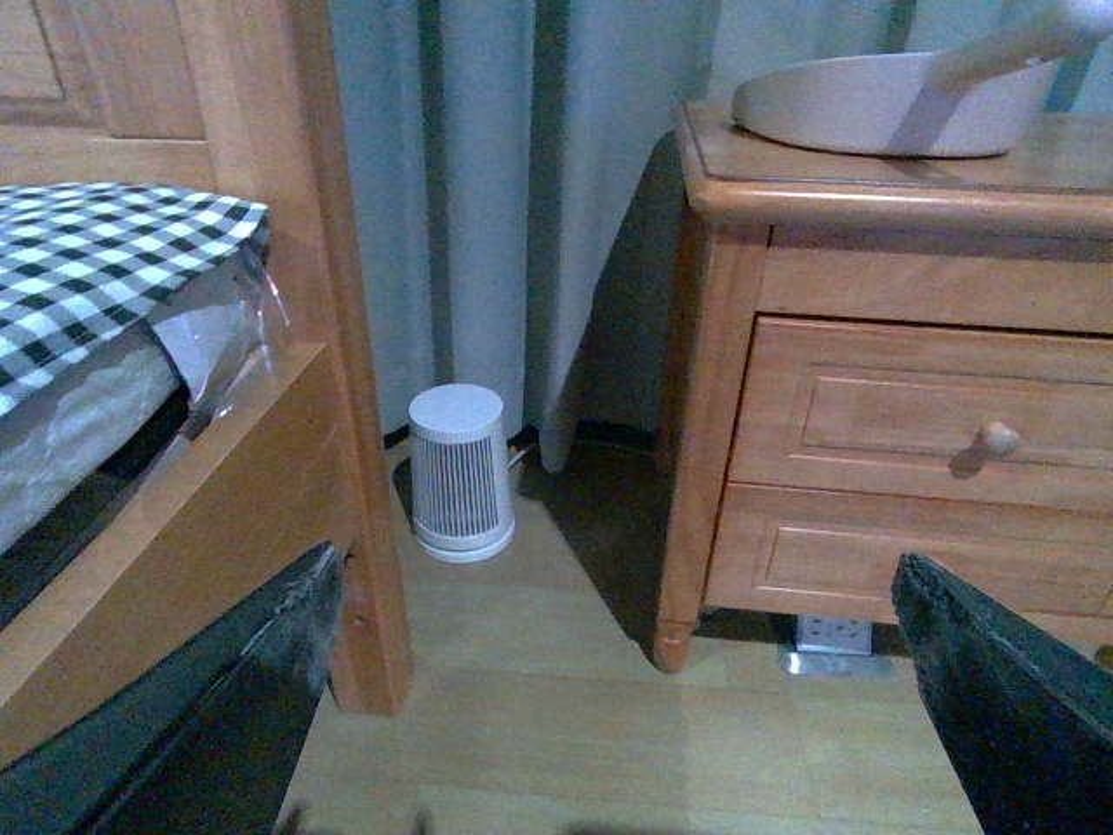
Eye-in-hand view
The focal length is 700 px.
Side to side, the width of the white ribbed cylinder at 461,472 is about 0.116 meters.
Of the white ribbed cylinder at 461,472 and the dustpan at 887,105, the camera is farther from the white ribbed cylinder.
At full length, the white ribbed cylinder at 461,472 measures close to 0.226 meters.
